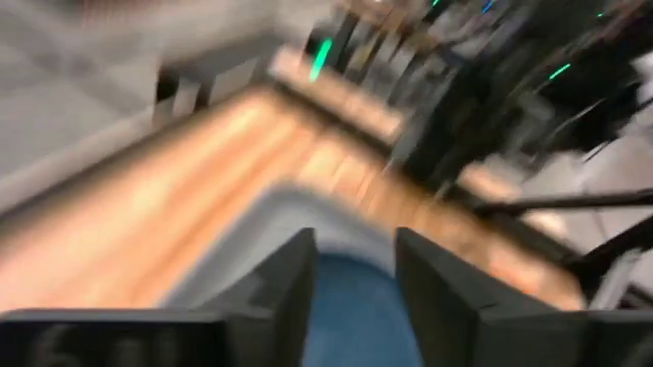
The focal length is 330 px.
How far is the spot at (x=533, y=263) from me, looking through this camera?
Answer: ~60.6 cm.
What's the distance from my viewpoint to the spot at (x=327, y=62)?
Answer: ~196.6 cm.
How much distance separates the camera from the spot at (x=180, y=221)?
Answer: ~40.6 cm.
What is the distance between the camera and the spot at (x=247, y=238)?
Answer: ~42.3 cm.
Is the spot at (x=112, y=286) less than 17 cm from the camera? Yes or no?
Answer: No.
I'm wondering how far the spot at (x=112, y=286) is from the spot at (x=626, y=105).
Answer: ~219.3 cm.
